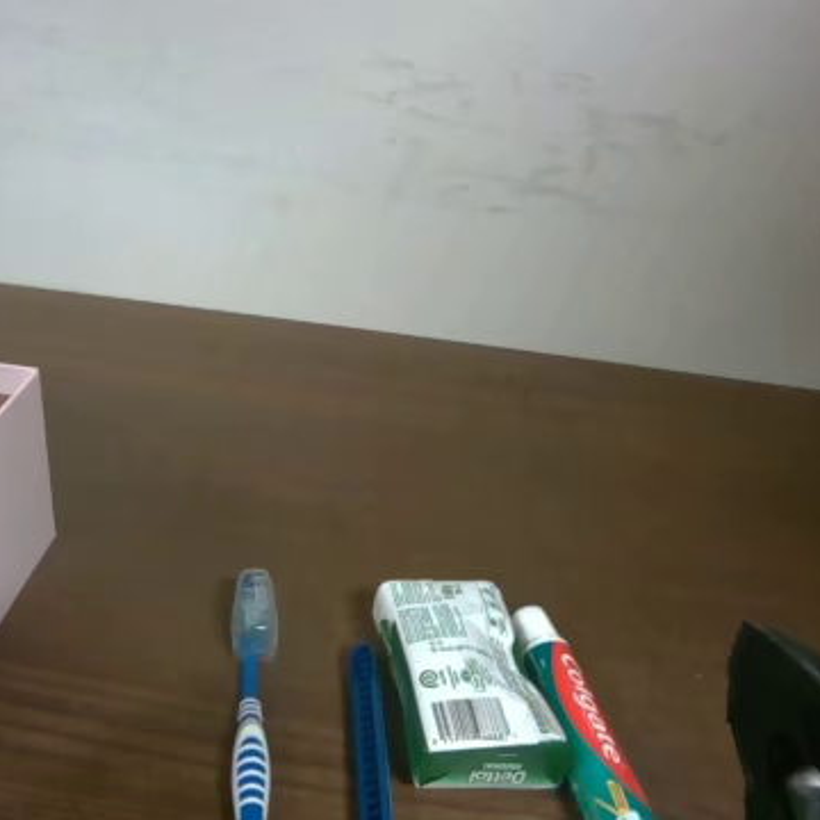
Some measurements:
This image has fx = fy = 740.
Q: If some code reports x(the toothbrush at (256, 613)) > x(the toothpaste tube at (604, 782)) for this photo, which way across the image, right or left, does its x-axis run?
A: left
Q: If this photo were mirrored left-to-right, would the toothpaste tube at (604, 782) appear on the left or right of the toothbrush at (256, 613)?
A: left
Q: After a quarter turn clockwise of the image, which of the toothbrush at (256, 613) or the toothpaste tube at (604, 782) lies closer to the left edge?
A: the toothpaste tube
